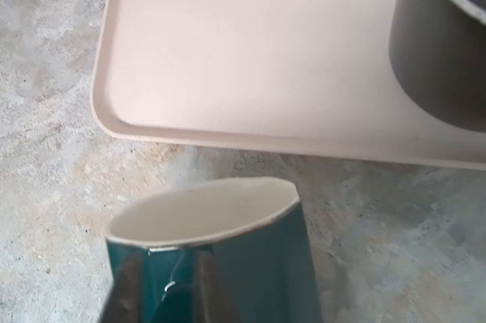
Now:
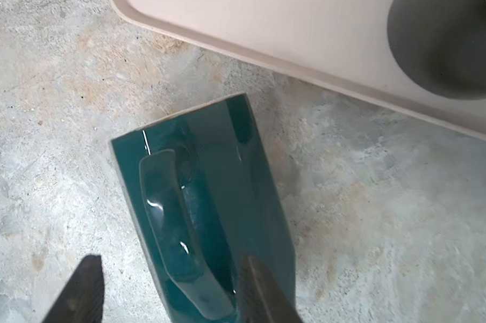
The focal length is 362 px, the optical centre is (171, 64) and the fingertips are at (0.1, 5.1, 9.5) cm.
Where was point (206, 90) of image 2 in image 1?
[212, 191]
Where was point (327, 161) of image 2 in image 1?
[377, 250]
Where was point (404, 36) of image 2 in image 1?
[413, 73]
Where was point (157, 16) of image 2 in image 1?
[144, 123]
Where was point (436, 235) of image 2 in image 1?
out of view
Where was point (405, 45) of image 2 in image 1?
[418, 82]
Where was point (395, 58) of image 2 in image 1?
[414, 101]
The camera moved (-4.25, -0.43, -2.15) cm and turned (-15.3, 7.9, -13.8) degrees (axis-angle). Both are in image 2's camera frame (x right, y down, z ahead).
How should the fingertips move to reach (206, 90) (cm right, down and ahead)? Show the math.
Same point in image 1: (212, 191)
Lens distortion: small
With the camera's turn undone = (212, 191) rotated by (15.3, -7.9, 13.8) degrees = (143, 90)
Parallax in x = 143 - 206 = -63 px
Pixels from centre = 143 - 171 = -28 px
Depth = (focal length * move right - pixels from centre * move ahead) / parallax = (362 * (-4.25) - (-28) * (-2.15)) / (-63) = (-1538.5 - 60.2) / (-63) = -1598.7 / (-63) = 25.4 cm
Right of the camera = (x - centre x) * depth / focal length = (206 - 171) * 25.4 / 362 = 2.5 cm
Down from the camera = (y - centre y) * depth / focal length = (90 - 64) * 25.4 / 362 = 1.8 cm
Offset = (right, down, depth) - fingertips = (2.5, 1.8, 25.4) - (0.1, 5.1, 9.5) = (2.4, -3.3, 15.9) cm
Would the fingertips close on that exact spot? no
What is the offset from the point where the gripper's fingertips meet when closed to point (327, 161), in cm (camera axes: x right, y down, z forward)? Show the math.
Same point in image 1: (377, 250)
Lens distortion: small
With the camera's turn undone = (377, 250) rotated by (15.3, -7.9, 13.8) degrees = (268, 165)
Parallax in x = 268 - 327 = -59 px
Pixels from centre = 268 - 171 = 97 px
Depth = (focal length * move right - pixels from centre * move ahead) / parallax = (362 * (-4.25) - 97 * (-2.15)) / (-59) = (-1538.5 - (-208.55)) / (-59) = -1329.95 / (-59) = 22.5 cm
Right of the camera: about 9.8 cm
Down from the camera: about 5.6 cm
Offset = (right, down, depth) - fingertips = (9.8, 5.6, 22.5) - (0.1, 5.1, 9.5) = (9.7, 0.5, 13.0) cm
Would the fingertips close on that exact spot? no
